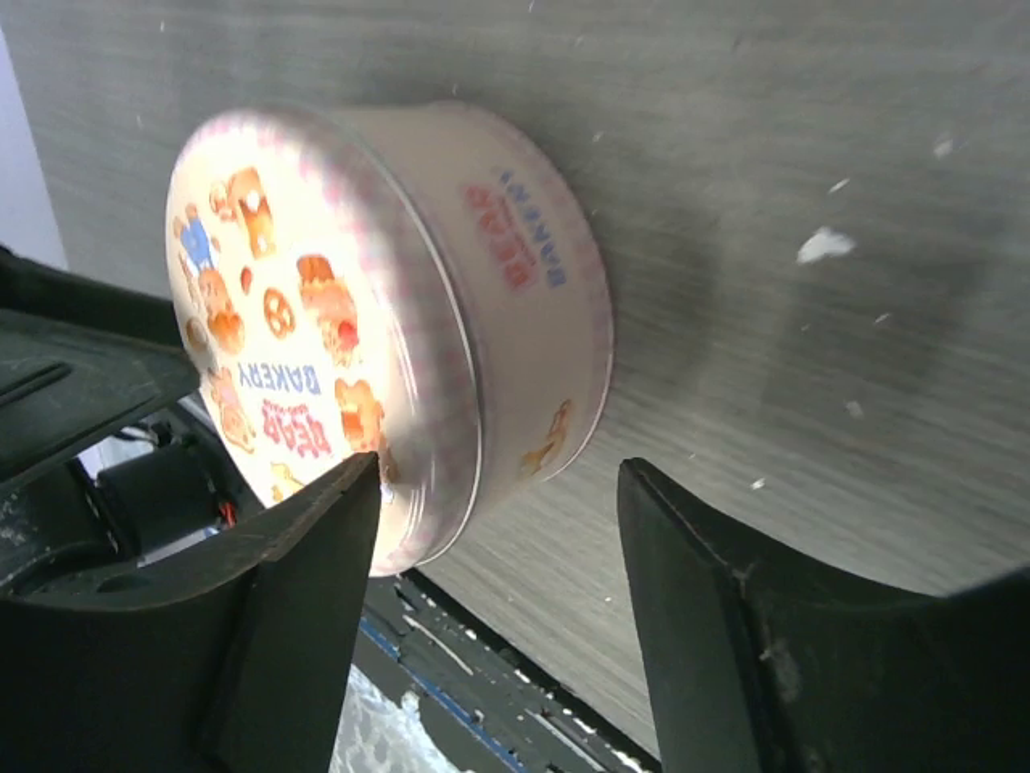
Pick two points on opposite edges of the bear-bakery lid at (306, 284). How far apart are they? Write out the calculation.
Physical size ≈ 11.9 cm
Opposite edges: (247, 112), (403, 567)
Size in pixels = √((403 − 247)² + (567 − 112)²) = 481 px
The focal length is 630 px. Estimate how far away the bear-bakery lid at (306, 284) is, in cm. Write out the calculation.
Distance = focal length × physical size ÷ size in pixels = 630 × 11.9 ÷ 481 = 15.6 cm
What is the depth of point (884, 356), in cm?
13.5
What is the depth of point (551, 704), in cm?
26.3
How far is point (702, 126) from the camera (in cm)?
14.5
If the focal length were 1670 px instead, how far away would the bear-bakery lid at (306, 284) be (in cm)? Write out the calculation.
Distance = focal length × physical size ÷ size in pixels = 1670 × 11.9 ÷ 481 = 41.3 cm
